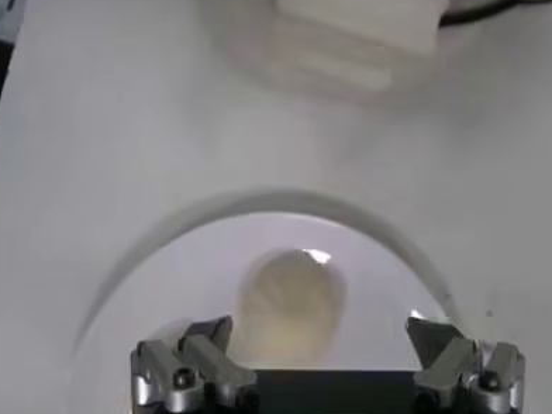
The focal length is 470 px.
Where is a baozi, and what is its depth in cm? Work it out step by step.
Pixel: (293, 306)
Edge pixels: (241, 300), (339, 322)
Size in pixels = √((339 − 241)² + (322 − 300)²) = 100 px
Physical size ≈ 8.3 cm
Depth = focal length × physical size ÷ size in pixels = 470 × 8.3 ÷ 100 = 39.0 cm
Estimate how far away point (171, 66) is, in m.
0.402
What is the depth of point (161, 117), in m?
0.395
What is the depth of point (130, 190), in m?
0.383
